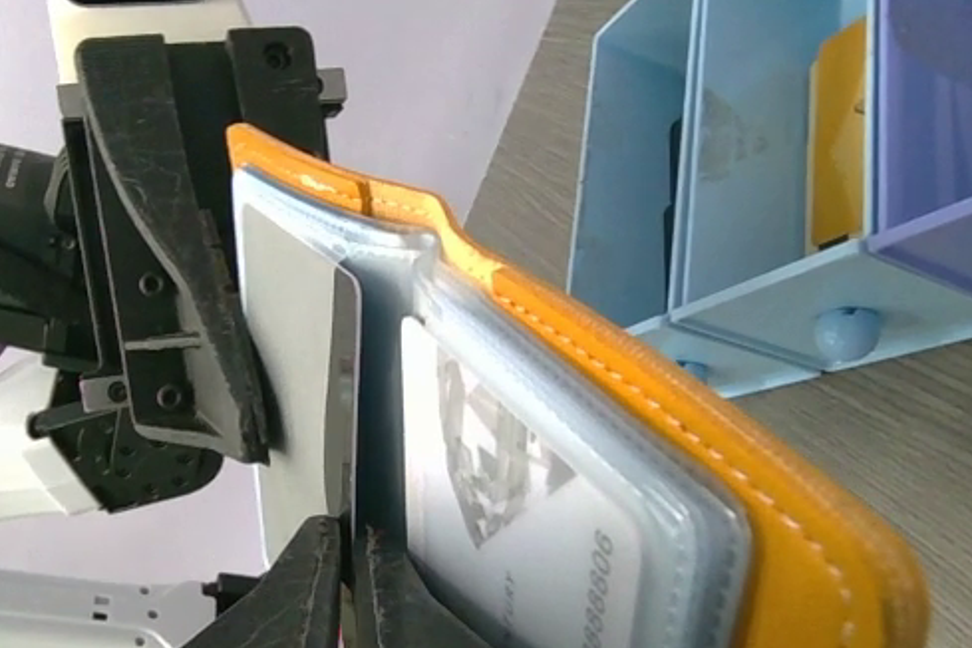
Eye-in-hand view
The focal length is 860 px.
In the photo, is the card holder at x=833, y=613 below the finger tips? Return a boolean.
True
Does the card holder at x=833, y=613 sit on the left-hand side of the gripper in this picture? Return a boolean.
False
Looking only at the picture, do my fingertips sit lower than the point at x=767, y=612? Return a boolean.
False
